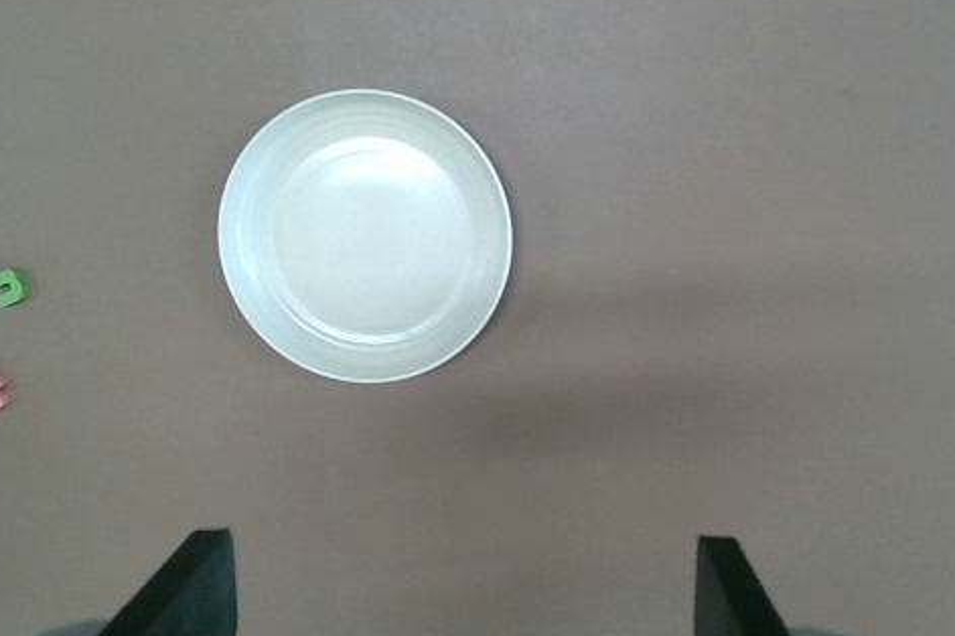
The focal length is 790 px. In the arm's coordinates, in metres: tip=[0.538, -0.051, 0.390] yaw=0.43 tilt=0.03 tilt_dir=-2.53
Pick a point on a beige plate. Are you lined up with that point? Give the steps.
Beige plate: at (363, 237)
Where the gripper would land: (518, 283)
Error right in the image ~ -0.107 m
Error up in the image ~ 0.035 m
Image right, in the arm's axes = (cos(yaw), sin(yaw)) = (cos(0.43), sin(0.43)) = (0.909, 0.417)
Image up, in the arm's axes = (-sin(yaw), cos(yaw)) = (-0.417, 0.909)
Move = error right * image right + error up * image up = -0.107 * (0.909, 0.417) + 0.035 * (-0.417, 0.909) = (-0.112, -0.013) m
New position = tip + move = (0.538, -0.051) + (-0.112, -0.013) = (0.426, -0.064) m
Length of the move = sqrt((-0.112)**2 + (-0.013)**2) = 0.113 m
Lined up (within 0.02 m)? 0.113 >= 0.02, so no
